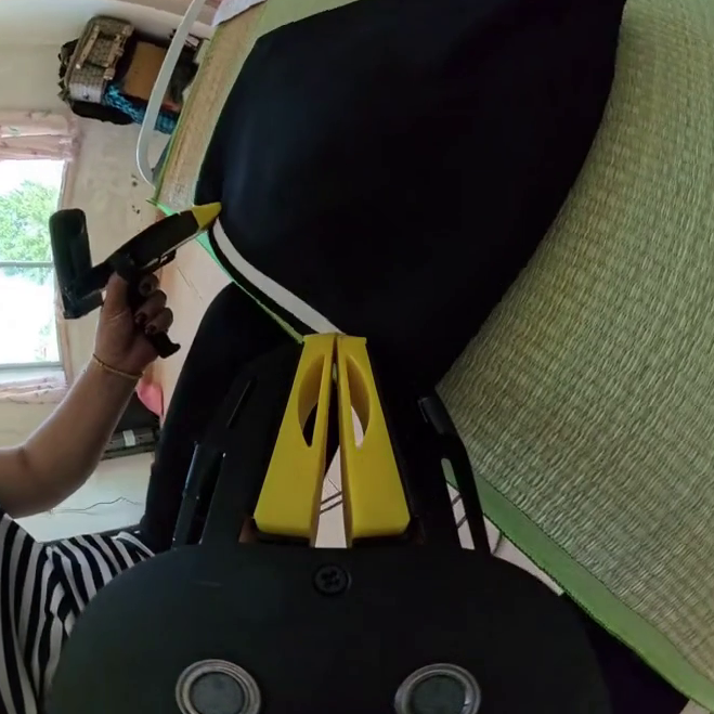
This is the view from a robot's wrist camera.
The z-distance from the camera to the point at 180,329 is 2.80 m.
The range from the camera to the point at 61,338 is 2.63 m.
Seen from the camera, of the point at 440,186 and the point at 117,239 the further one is the point at 117,239.
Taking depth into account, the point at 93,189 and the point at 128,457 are 3.64 m apart.
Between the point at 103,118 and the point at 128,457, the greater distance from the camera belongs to the point at 128,457.
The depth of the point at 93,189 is 2.11 m.
